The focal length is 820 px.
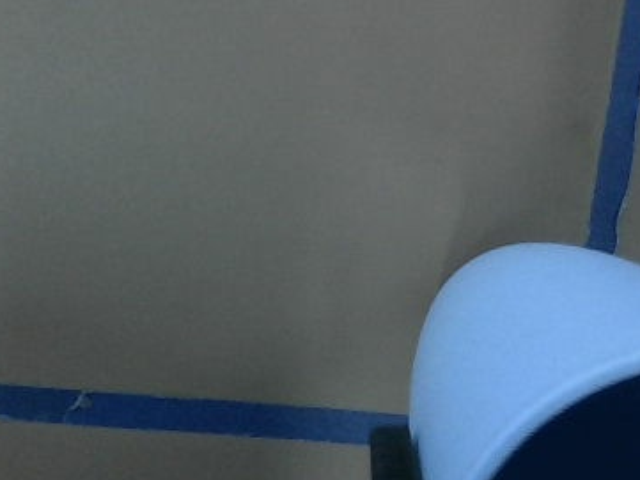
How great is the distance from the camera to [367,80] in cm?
22.2

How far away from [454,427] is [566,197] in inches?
4.40

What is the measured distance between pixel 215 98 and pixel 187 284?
0.169 ft

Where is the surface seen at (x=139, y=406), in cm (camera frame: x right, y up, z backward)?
(-5.0, -4.6, -23.4)

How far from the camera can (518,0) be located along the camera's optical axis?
22.0cm

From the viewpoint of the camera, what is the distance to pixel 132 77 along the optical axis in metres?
0.218

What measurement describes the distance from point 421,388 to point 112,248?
3.76 inches

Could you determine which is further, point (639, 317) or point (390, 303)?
point (390, 303)

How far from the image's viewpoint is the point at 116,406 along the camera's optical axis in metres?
0.233

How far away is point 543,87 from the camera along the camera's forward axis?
225mm

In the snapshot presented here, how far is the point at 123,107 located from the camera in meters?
0.220

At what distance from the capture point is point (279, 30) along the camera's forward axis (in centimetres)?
21.8

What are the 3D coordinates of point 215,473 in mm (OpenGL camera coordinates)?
(-29, -66, -239)

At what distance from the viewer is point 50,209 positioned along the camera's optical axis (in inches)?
8.80

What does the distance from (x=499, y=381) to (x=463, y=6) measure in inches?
4.72

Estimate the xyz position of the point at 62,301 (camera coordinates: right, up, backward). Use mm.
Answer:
(-70, -17, -228)

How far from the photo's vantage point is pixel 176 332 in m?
0.231

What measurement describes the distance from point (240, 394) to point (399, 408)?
46 mm

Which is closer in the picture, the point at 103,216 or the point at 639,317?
the point at 639,317

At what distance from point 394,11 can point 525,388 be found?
0.124m
